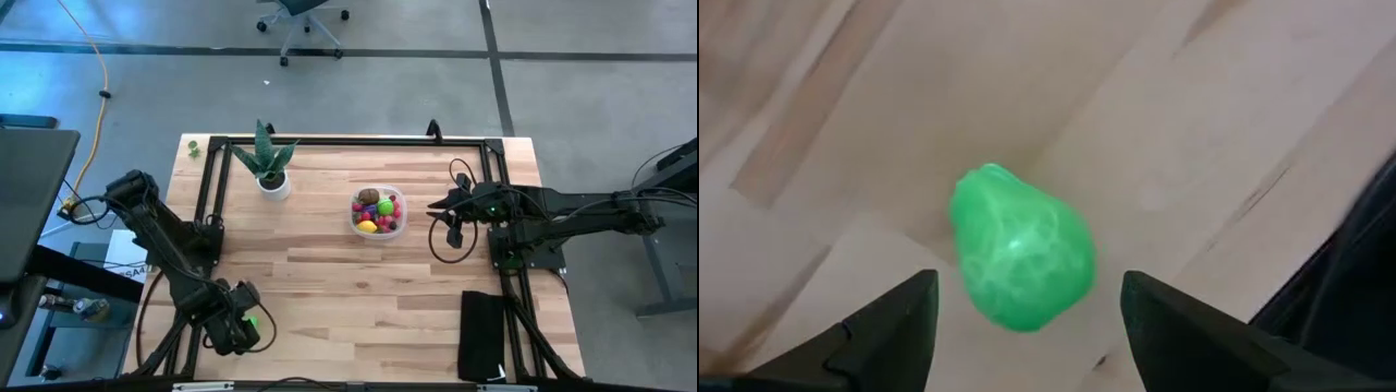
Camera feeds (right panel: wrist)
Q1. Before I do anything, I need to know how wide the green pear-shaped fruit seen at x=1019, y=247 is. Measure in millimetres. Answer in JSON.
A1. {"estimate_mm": 40}

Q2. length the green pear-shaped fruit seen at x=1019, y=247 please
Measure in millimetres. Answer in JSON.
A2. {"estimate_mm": 59}

